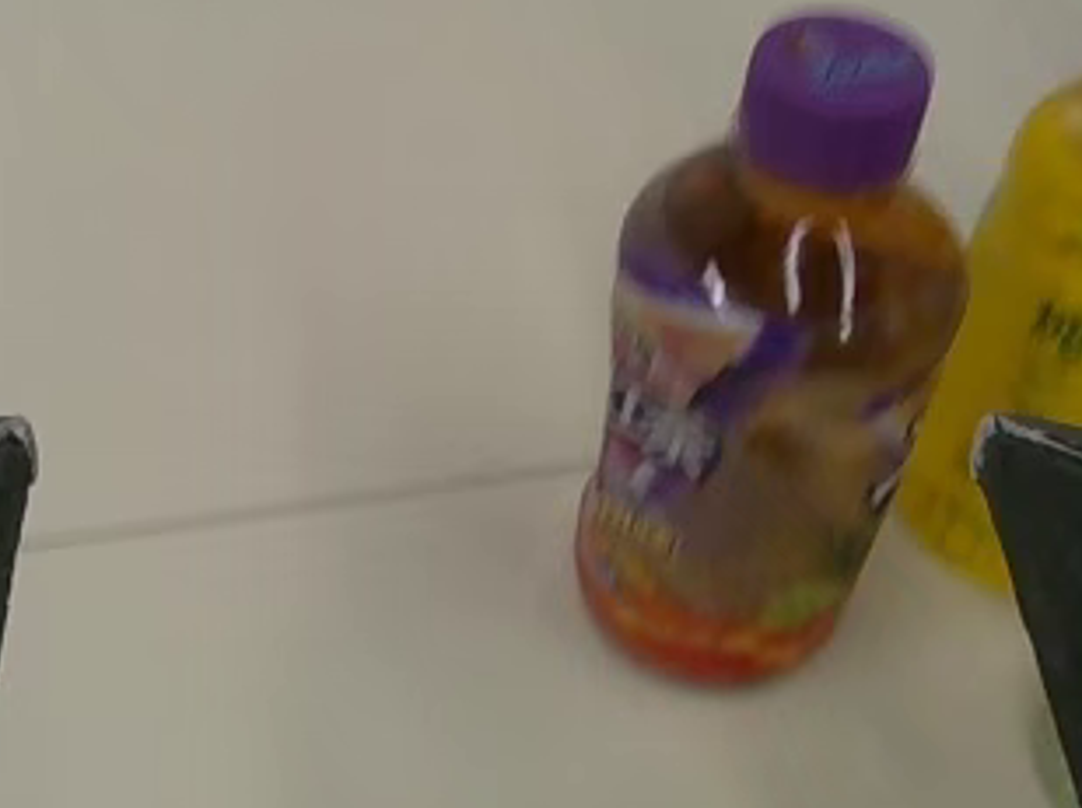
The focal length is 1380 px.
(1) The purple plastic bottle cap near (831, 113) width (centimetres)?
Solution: 2.9 cm
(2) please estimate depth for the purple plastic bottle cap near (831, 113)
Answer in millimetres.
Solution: 218 mm
